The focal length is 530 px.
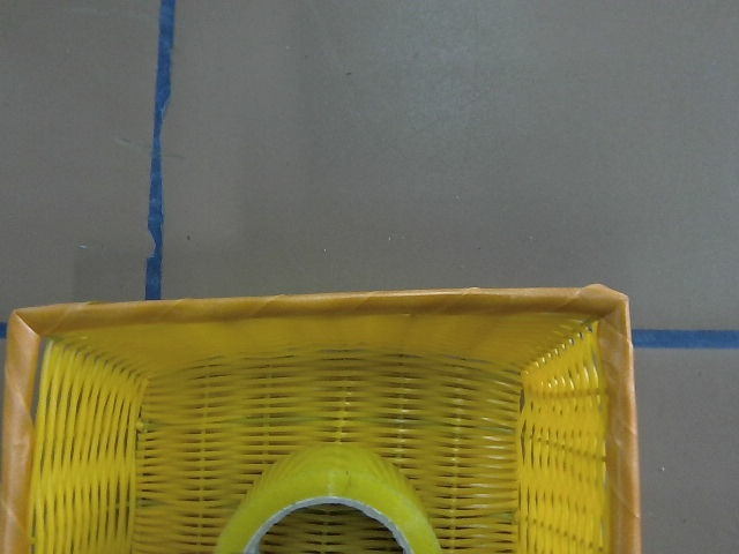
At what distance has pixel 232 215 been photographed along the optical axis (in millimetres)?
322

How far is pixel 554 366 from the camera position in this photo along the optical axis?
27.0 cm

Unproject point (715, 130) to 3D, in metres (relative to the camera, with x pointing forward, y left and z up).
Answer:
(0.302, -0.195, 0.082)

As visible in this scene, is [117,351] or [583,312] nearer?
[583,312]

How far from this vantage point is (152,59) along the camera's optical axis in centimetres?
33.6

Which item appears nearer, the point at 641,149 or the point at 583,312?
the point at 583,312

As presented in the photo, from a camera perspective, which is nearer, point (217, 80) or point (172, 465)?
point (172, 465)

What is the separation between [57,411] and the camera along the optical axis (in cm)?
26.2

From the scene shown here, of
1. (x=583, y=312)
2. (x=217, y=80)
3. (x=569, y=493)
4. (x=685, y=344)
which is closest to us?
(x=583, y=312)

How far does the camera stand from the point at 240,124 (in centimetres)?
32.7

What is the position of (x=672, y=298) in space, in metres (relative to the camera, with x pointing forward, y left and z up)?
(0.296, -0.168, -0.013)

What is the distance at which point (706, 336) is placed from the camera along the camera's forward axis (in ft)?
0.962

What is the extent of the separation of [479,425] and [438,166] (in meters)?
0.149

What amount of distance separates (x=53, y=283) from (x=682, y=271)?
37.0cm

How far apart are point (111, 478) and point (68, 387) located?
59mm

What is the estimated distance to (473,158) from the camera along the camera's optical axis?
313 mm

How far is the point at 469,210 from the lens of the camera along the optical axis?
31.1cm

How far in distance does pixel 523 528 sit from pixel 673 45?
0.285 m

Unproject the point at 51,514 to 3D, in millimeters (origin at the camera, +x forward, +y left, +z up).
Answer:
(257, 155, -116)

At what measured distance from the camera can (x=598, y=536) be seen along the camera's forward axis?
0.783 feet

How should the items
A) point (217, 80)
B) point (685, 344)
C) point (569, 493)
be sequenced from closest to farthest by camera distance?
point (569, 493) < point (685, 344) < point (217, 80)

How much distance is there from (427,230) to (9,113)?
278 mm

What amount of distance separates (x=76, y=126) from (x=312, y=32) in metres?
0.160
